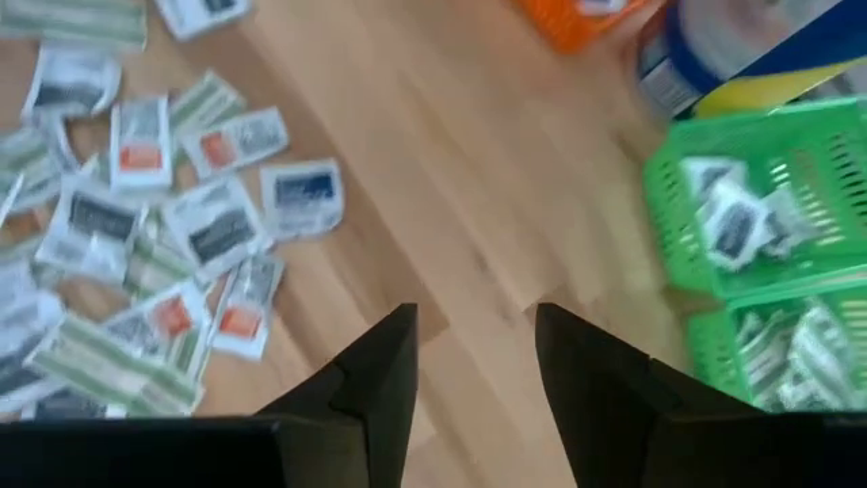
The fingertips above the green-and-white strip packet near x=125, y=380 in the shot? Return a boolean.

true

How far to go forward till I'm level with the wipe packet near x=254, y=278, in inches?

5.9

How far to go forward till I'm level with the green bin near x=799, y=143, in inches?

9.4

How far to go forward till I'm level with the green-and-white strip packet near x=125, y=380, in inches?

4.3

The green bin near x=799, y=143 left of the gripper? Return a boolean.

false

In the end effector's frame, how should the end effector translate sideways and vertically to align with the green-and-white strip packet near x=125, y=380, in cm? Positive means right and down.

-19.1, 10.5

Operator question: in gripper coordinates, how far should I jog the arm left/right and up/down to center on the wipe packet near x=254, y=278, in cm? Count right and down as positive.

-12.6, 5.9

